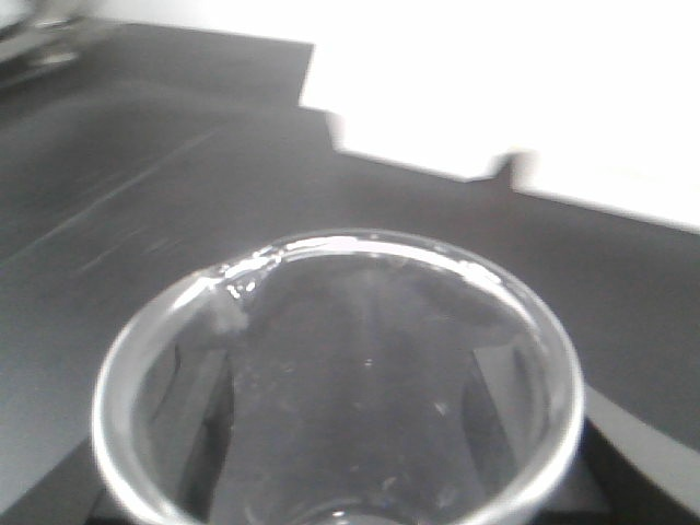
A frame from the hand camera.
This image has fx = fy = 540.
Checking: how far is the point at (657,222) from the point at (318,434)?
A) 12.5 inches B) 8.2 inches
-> A
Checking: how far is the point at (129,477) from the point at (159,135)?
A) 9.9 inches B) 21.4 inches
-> B
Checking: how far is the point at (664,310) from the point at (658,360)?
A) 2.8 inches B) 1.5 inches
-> B
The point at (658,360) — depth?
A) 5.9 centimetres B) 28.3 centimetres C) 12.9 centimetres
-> B
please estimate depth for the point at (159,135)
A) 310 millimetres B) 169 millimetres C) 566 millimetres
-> C
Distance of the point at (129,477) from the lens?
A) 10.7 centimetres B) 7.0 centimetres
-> B
